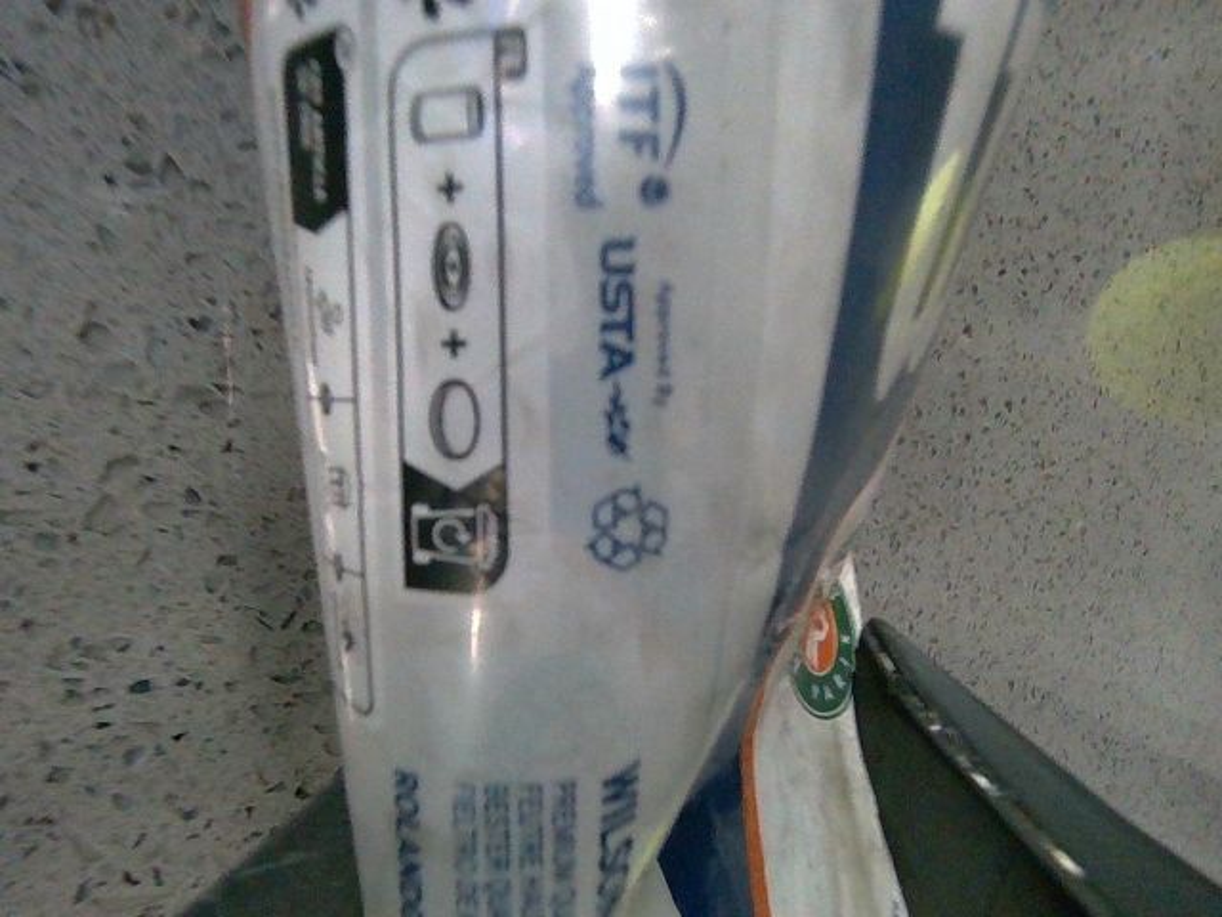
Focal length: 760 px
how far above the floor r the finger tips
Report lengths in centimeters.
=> 3.2
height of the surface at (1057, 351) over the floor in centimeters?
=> 0.0
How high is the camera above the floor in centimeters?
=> 11.0
